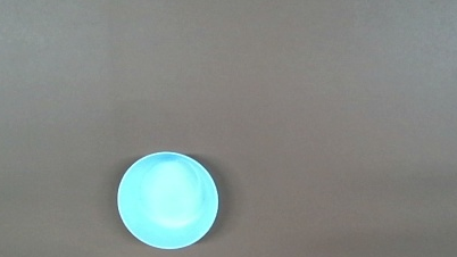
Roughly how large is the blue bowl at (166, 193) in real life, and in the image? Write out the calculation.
True size: about 12.2 cm
Edges: (117, 200), (217, 200)
Apparent size = 217 - 117 = 100 px
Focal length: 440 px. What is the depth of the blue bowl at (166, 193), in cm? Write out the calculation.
Distance from the camera = focal length * true size / apparent size = 440 * 12.2 / 100 = 53.7 cm
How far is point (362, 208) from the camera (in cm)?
58.2
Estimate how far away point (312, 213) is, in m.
0.58
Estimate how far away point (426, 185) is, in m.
0.58
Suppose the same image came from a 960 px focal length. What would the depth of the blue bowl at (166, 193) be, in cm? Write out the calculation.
Distance from the camera = focal length * true size / apparent size = 960 * 12.2 / 100 = 117.1 cm
